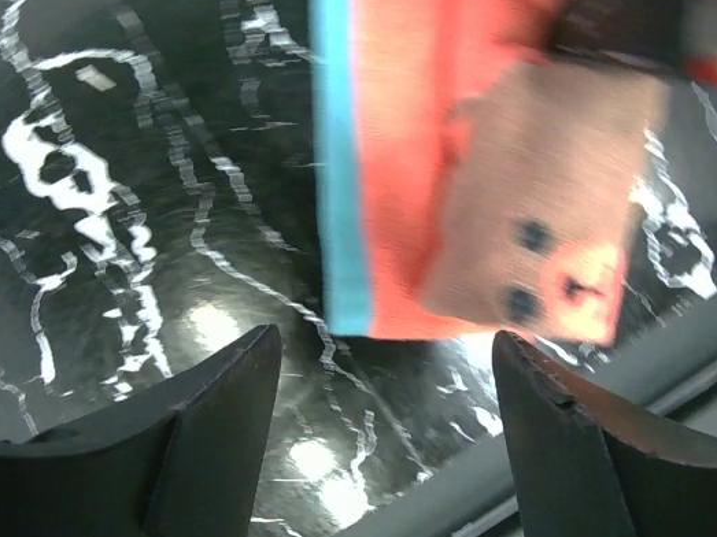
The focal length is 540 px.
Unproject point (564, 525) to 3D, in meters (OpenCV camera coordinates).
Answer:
(0.035, 0.044, 0.088)

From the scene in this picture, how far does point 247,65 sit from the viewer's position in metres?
0.202

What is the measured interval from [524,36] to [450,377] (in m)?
0.129

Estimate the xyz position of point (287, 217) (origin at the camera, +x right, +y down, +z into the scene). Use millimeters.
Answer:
(-27, -20, 208)

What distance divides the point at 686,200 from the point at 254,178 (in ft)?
0.567

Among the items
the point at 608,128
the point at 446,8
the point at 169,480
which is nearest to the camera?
the point at 169,480

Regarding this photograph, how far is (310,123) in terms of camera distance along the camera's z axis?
0.204 metres

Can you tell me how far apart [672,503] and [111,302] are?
202mm

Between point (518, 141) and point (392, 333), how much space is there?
7.7cm

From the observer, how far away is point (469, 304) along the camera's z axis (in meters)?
0.165

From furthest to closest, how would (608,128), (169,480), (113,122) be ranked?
(113,122)
(608,128)
(169,480)

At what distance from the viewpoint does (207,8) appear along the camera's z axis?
199 mm

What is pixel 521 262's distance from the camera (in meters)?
0.157

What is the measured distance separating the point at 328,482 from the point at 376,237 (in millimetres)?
108

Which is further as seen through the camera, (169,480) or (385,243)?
(385,243)

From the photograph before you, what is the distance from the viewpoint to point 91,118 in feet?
0.666

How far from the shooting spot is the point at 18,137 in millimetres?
203

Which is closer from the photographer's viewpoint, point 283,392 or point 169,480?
point 169,480

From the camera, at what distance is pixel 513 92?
162mm

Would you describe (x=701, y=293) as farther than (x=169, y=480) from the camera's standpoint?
Yes

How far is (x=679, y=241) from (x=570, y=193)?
88mm

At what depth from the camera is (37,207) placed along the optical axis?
20.6 cm

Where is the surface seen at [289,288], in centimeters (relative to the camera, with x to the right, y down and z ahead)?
(-2.6, 0.8, 21.0)
